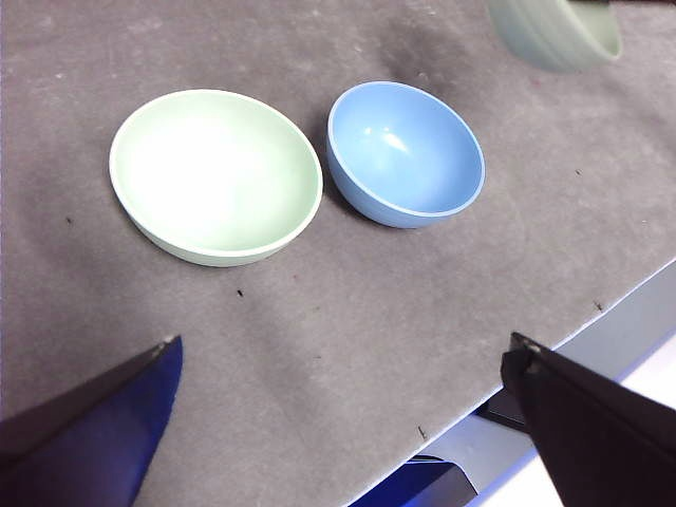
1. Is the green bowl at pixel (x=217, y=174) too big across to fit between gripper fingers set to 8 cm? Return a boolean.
True
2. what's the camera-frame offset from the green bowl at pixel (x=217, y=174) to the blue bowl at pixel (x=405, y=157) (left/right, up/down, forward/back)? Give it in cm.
right by 15.8, up by 2.7, forward by 6.8
